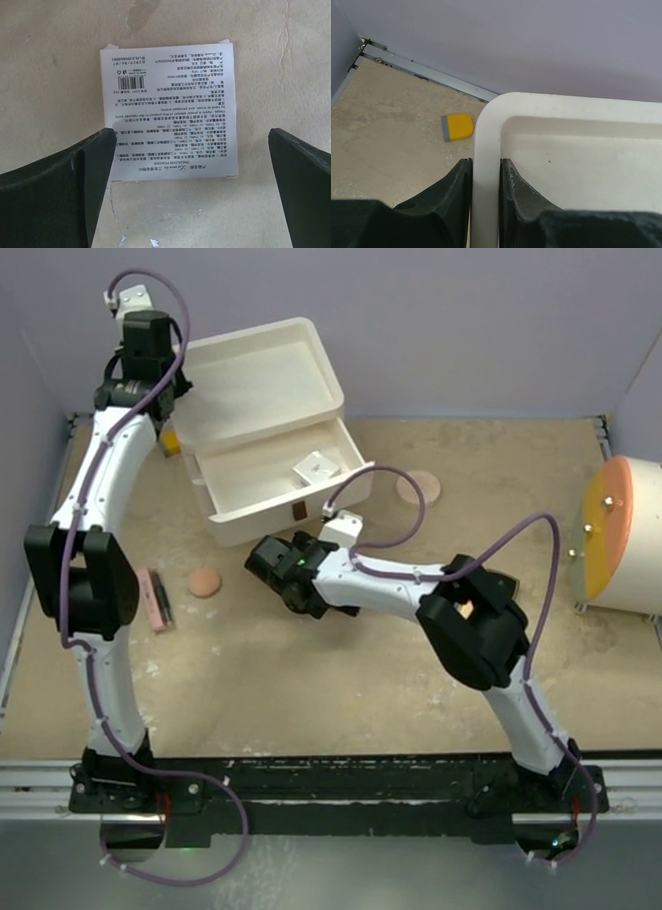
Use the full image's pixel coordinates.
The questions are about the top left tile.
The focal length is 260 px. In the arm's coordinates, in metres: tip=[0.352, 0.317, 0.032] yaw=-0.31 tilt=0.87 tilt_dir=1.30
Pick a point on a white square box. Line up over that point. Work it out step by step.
White square box: at (172, 113)
Going straight down, the gripper lands at: (193, 130)
Error right in the image ~ -0.013 m
Error up in the image ~ 0.012 m
Image right, in the arm's axes = (cos(yaw), sin(yaw)) = (cos(-0.31), sin(-0.31)) = (0.952, -0.305)
Image up, in the arm's axes = (-sin(yaw), cos(yaw)) = (0.305, 0.952)
Move = error right * image right + error up * image up = -0.013 * (0.952, -0.305) + 0.012 * (0.305, 0.952) = (-0.009, 0.015) m
Goal = tip + move = (0.352, 0.317) + (-0.009, 0.015) = (0.343, 0.332) m
Distance to move = sqrt((-0.009)**2 + 0.015**2) = 0.017 m
Lined up to begin with (within 0.02 m)? 0.017 < 0.02, so yes
